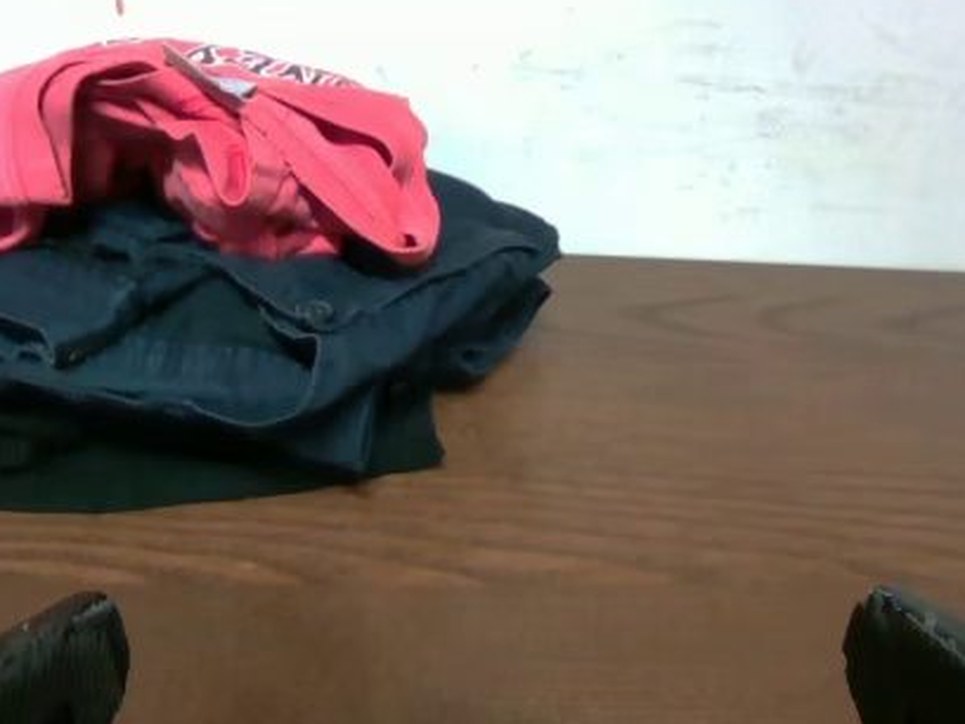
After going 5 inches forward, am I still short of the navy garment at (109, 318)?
yes
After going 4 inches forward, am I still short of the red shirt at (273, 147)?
yes
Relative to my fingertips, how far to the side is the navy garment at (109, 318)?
It's 14.6 centimetres left.
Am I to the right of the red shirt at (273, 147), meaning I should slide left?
yes
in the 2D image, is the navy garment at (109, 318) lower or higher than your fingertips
In the 2D image, the navy garment at (109, 318) appears higher than the fingertips.
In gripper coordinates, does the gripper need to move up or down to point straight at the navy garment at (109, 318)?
Move down.
